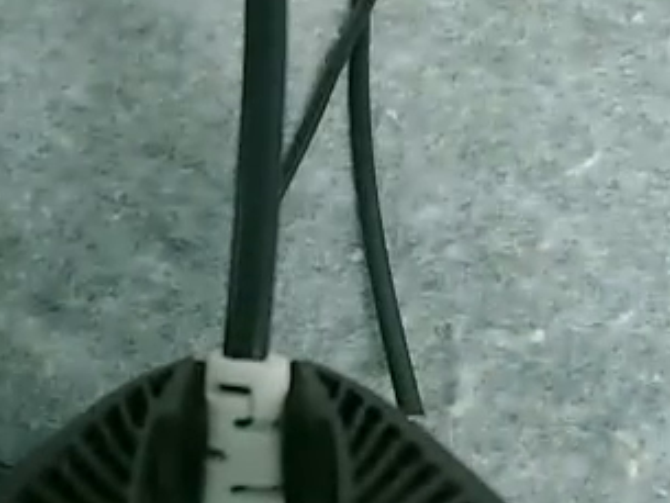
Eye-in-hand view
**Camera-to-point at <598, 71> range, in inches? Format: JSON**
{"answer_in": 10.1}

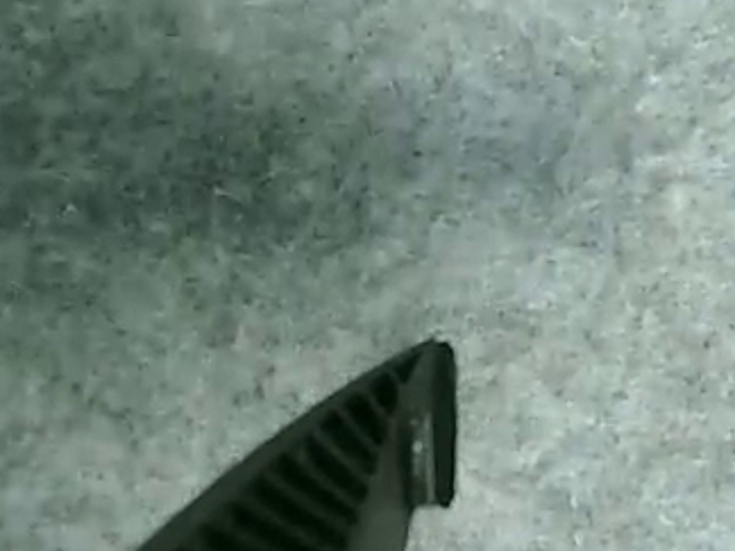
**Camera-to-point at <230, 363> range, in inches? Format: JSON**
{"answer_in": 7.4}

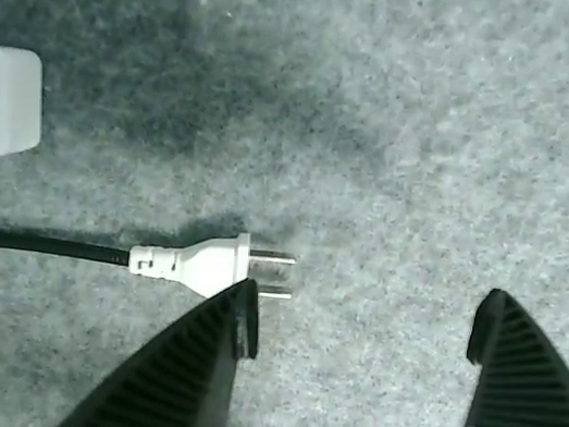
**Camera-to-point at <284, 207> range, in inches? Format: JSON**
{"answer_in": 6.4}

